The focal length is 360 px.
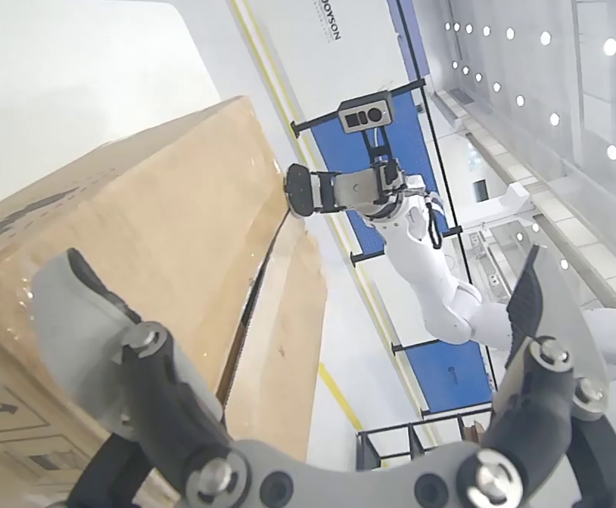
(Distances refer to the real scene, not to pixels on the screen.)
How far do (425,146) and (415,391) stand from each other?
2739mm

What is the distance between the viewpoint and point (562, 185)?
5.38 metres

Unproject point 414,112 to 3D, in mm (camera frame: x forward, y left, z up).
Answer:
(2877, -879, 1184)

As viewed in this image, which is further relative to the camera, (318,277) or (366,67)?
(366,67)

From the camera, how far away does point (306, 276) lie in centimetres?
38.8

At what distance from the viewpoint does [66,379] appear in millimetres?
85

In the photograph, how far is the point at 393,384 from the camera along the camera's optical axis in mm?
3921

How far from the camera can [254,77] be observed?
266.3cm

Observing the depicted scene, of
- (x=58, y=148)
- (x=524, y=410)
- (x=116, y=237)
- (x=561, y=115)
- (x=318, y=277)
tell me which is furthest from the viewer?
(x=561, y=115)

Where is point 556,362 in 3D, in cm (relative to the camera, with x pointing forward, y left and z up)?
(6.9, -5.1, -2.3)

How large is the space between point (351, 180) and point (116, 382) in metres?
0.37

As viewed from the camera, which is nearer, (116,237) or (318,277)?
(116,237)

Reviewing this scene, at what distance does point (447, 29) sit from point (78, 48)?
7243mm

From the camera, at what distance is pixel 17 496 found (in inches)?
6.95

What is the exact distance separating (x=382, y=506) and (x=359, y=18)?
3.07 m

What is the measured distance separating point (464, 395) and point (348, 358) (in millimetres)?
1890

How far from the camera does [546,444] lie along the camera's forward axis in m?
0.06

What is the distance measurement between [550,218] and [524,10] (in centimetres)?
333.2

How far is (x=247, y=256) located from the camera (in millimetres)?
278

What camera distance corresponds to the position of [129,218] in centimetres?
17.4

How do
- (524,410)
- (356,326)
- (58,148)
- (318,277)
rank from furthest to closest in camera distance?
(356,326) → (318,277) → (58,148) → (524,410)

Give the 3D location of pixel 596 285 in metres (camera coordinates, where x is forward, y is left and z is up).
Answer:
(4.631, -4.106, -0.468)

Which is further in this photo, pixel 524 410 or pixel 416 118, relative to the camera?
pixel 416 118
